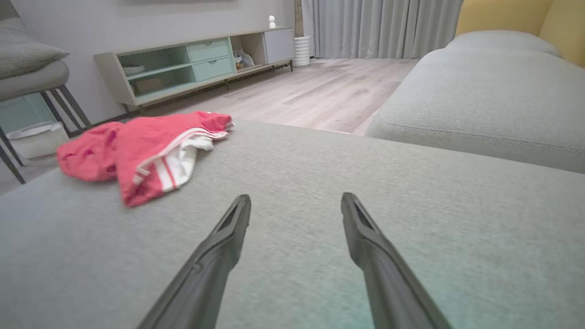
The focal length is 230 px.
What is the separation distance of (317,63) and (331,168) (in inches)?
135.07

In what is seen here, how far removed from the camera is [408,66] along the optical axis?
2549 mm

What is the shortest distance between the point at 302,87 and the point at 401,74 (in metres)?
1.017

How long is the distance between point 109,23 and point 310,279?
238.6 cm

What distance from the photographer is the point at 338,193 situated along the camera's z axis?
20.4 cm

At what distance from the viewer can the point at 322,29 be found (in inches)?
134.74

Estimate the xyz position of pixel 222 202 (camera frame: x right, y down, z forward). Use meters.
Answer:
(-0.067, 0.019, 0.213)

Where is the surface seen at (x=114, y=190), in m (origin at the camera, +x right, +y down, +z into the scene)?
(-0.208, 0.009, 0.259)

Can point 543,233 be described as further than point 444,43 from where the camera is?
No

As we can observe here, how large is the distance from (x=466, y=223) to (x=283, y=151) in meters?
0.204

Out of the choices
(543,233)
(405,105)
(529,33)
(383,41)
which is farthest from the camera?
(383,41)

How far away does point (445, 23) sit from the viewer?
2.588 metres

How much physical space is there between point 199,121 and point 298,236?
256 mm

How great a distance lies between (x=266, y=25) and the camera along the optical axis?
277.5cm

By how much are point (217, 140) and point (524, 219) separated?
356 mm

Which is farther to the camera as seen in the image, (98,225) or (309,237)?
(98,225)

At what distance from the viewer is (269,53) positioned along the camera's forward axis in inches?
97.92

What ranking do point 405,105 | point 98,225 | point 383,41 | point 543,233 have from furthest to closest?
1. point 383,41
2. point 405,105
3. point 98,225
4. point 543,233

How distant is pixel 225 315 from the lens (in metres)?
0.129

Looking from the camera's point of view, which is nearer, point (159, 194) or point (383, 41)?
point (159, 194)

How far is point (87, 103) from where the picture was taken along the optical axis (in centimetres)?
167.1

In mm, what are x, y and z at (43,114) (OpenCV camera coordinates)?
(-1719, -474, 1463)

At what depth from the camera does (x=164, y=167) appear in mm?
254
